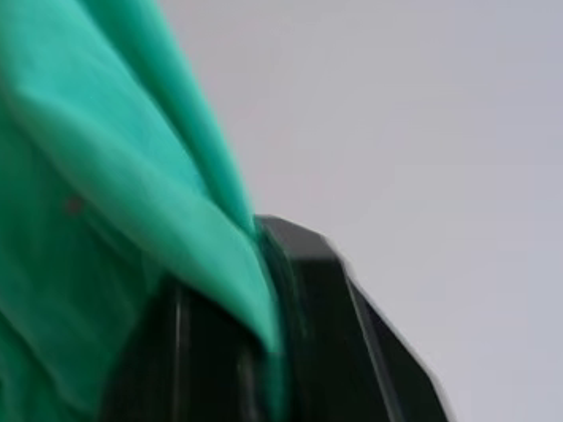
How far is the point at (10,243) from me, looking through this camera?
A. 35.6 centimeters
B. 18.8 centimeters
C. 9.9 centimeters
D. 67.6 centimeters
C. 9.9 centimeters
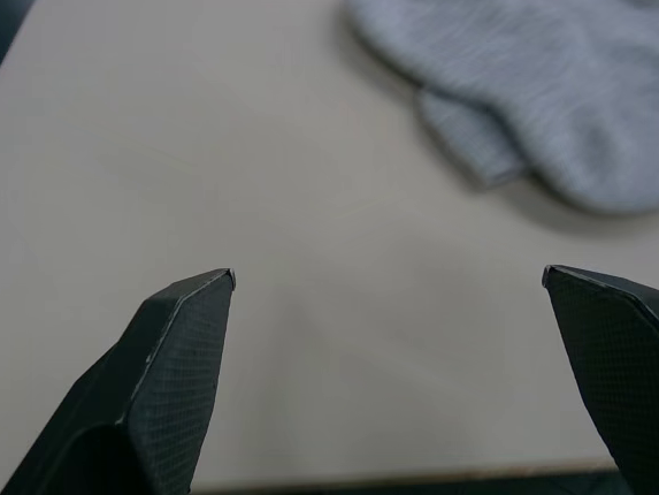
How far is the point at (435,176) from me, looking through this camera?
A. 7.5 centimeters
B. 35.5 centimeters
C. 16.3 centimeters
C. 16.3 centimeters
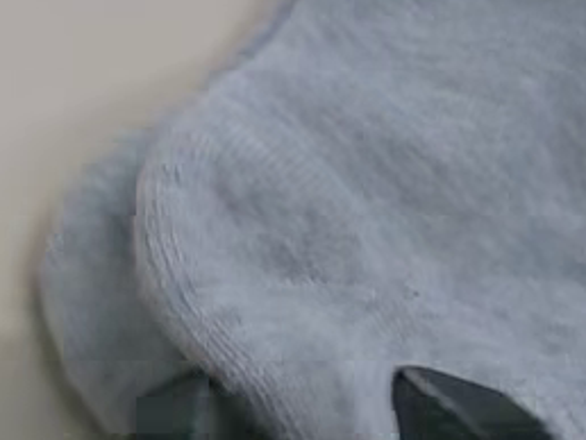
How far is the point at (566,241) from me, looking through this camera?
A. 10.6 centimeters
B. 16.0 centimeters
B. 16.0 centimeters
